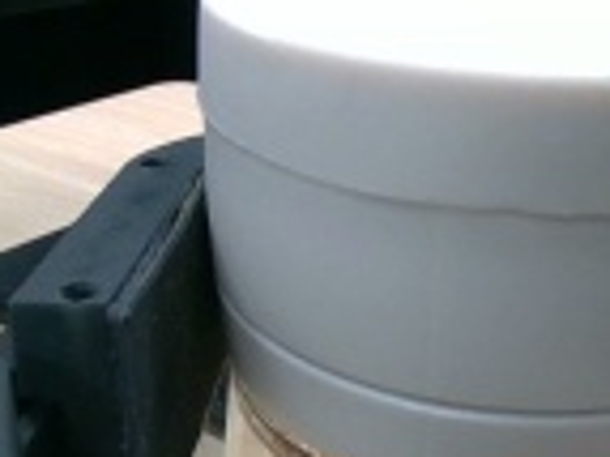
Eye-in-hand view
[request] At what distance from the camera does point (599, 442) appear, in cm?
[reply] Roughly 7.2 cm from the viewpoint.
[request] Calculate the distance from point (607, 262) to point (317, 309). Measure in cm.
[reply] Roughly 2.3 cm in a straight line.
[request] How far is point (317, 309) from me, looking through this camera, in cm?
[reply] 7.4 cm or so.
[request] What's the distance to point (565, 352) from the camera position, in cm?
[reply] Looks like 6.8 cm.
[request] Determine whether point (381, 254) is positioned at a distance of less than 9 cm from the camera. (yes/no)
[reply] yes
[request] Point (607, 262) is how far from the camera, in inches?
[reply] Somewhere near 2.6 in.
